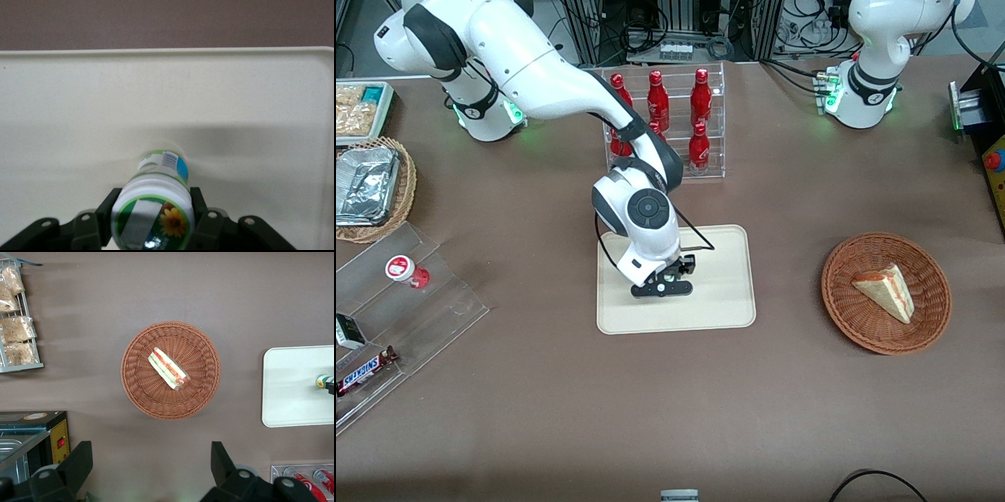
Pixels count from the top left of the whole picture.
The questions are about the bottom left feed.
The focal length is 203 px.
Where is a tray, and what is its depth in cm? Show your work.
Location: (292, 387)
Edge pixels: (297, 347), (297, 425)
Size in pixels = 425 - 347 = 78 px
Actual size ≈ 25.4 cm
Distance = focal length · actual size / size in pixels = 203 · 25.4 / 78 = 66.1 cm
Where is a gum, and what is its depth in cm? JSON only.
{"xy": [322, 381], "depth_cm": 60.6}
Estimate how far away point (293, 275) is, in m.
0.585
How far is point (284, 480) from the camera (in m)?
0.094
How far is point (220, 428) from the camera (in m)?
0.656
